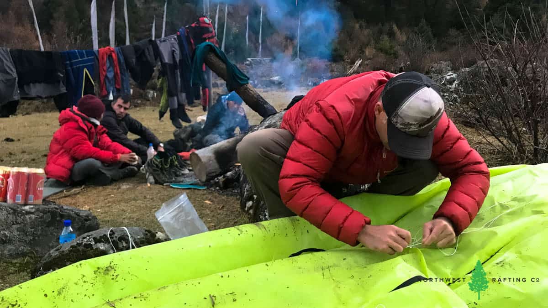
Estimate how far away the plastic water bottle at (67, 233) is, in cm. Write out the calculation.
Opposite edges: (67, 219), (67, 242)
Real size ≈ 14.8 cm
Size in the image = 242 - 219 = 23 px
Focal length ≈ 400 px
Depth = focal length · real size / size in the image = 400 · 14.8 / 23 = 257.4 cm
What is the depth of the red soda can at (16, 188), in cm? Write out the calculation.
Opposite edges: (19, 167), (15, 203)
Real size ≈ 25.1 cm
Size in the image = √((19 - 15)² + (203 - 167)²) = 36 px
Depth = focal length · real size / size in the image = 400 · 25.1 / 36 = 278.9 cm
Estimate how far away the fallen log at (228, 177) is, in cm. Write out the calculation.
Opposite edges: (212, 186), (240, 166)
Real size ≈ 36.0 cm
Size in the image = √((240 - 212)² + (186 - 166)²) = 34 px
Depth = focal length · real size / size in the image = 400 · 36.0 / 34 = 423.5 cm
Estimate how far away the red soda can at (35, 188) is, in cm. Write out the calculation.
Opposite edges: (37, 168), (34, 204)
Real size ≈ 25.5 cm
Size in the image = √((37 - 34)² + (204 - 168)²) = 36 px
Depth = focal length · real size / size in the image = 400 · 25.5 / 36 = 283.3 cm
